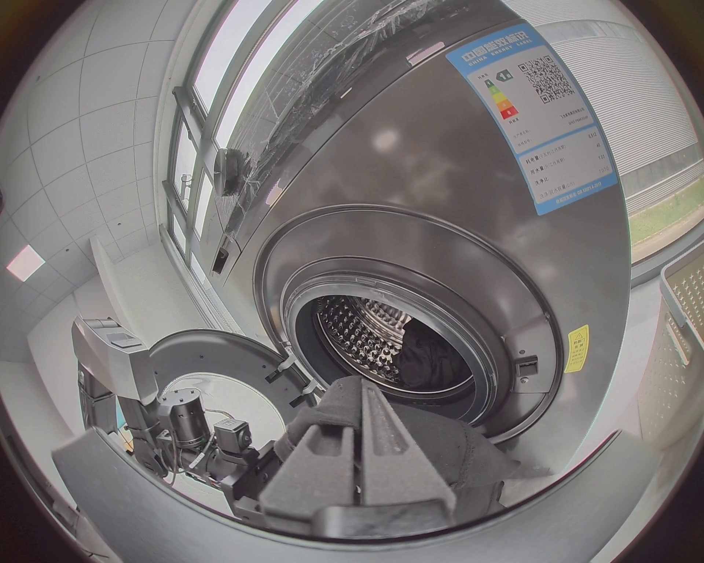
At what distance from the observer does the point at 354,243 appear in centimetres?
16.5

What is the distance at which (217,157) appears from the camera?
0.178 metres

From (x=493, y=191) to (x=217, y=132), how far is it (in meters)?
1.917

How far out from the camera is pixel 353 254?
0.569 ft

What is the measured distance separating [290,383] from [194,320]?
3.662m

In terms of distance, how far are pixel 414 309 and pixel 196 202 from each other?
260.7 cm

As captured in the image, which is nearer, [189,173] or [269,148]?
[269,148]

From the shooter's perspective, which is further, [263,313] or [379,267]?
[263,313]

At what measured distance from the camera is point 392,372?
0.409 m

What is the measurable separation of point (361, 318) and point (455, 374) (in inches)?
9.96

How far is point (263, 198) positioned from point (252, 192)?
1.7 centimetres

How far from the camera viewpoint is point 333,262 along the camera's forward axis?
0.192 meters

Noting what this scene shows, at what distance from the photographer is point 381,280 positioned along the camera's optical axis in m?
0.170

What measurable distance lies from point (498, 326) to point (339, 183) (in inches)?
6.85

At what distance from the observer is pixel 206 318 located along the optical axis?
9.448 ft

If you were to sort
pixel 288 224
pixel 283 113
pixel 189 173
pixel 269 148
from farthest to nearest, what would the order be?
1. pixel 189 173
2. pixel 288 224
3. pixel 269 148
4. pixel 283 113

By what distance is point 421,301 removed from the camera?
0.159 meters

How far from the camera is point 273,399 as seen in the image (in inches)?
13.08

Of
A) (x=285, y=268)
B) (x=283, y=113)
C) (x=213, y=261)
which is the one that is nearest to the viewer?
(x=283, y=113)

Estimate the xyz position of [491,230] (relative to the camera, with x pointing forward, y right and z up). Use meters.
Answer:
(0.101, 0.086, 0.032)

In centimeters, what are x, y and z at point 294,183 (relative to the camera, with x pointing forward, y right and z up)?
(15.4, -5.2, 8.7)

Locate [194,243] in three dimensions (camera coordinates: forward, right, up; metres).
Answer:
(2.155, -2.213, 0.522)

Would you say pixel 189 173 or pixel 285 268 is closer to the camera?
pixel 285 268
